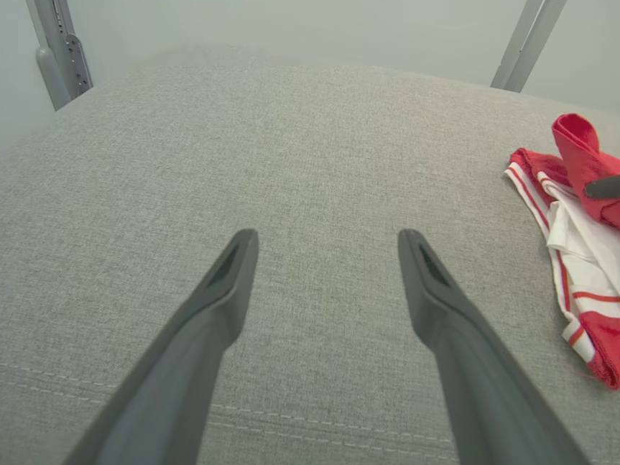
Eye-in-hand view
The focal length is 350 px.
<question>I'd like the distance from the camera to the surface at (102, 95).
1) 1.849 meters
2) 0.604 meters
3) 0.345 meters
4) 1.057 meters</question>
<answer>3</answer>
<question>depth from camera for the surface at (1, 91)
1) 0.980 meters
2) 0.602 meters</question>
<answer>2</answer>
<question>Camera-to-surface at (65, 117) range?
1) 0.313 meters
2) 0.153 meters</question>
<answer>1</answer>
<question>How far does the camera sit from the surface at (377, 261)?
1) 0.218 meters
2) 0.403 meters
3) 1.380 meters
4) 0.746 meters</question>
<answer>1</answer>
<question>From this vantage point, how far off is the surface at (271, 401)?
1) 0.083 meters
2) 0.175 meters</question>
<answer>2</answer>
<question>Which one is more in the foreground, the surface at (418, 146) or the surface at (222, 421)?
1) the surface at (418, 146)
2) the surface at (222, 421)</question>
<answer>2</answer>
<question>What's the 3D distance the surface at (377, 261) to the surface at (271, 401)?
1) 0.064 meters
2) 0.100 meters</question>
<answer>2</answer>
